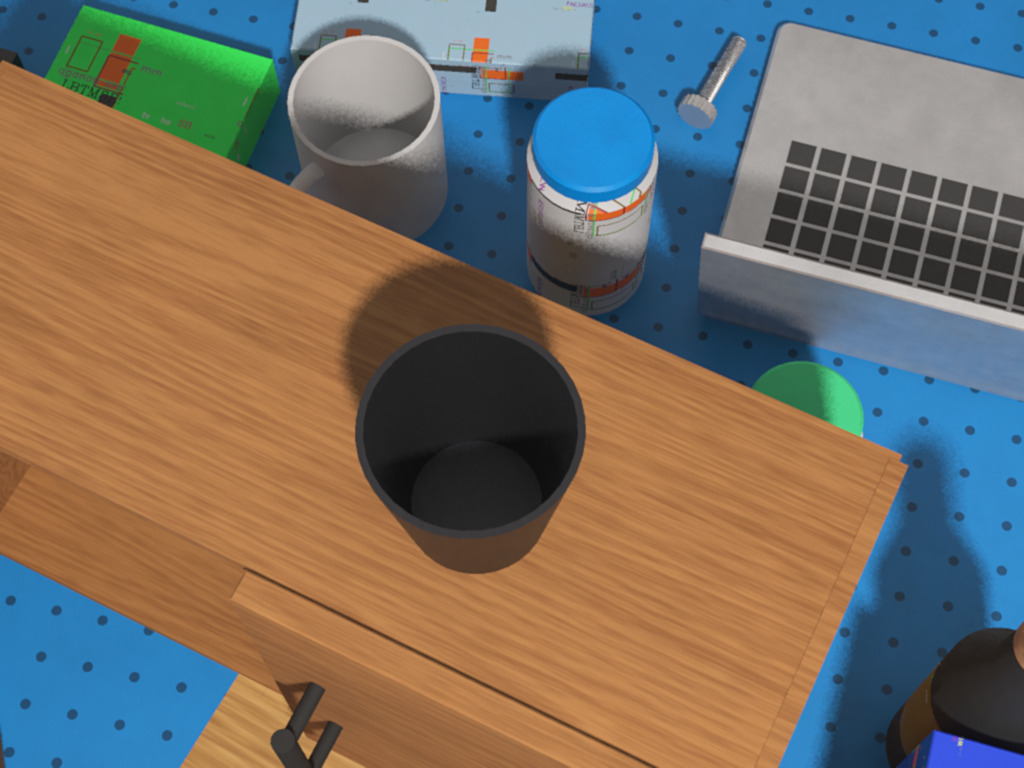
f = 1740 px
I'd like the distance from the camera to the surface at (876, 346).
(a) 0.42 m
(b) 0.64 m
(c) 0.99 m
c
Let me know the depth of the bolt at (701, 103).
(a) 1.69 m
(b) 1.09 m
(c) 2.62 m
b
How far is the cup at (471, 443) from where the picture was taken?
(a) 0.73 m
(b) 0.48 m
a
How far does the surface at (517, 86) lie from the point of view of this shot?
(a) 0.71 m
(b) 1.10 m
b
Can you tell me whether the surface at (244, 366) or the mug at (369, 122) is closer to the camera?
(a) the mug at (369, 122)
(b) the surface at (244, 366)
b
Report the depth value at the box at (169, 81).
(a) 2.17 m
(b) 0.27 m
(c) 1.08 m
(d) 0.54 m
c
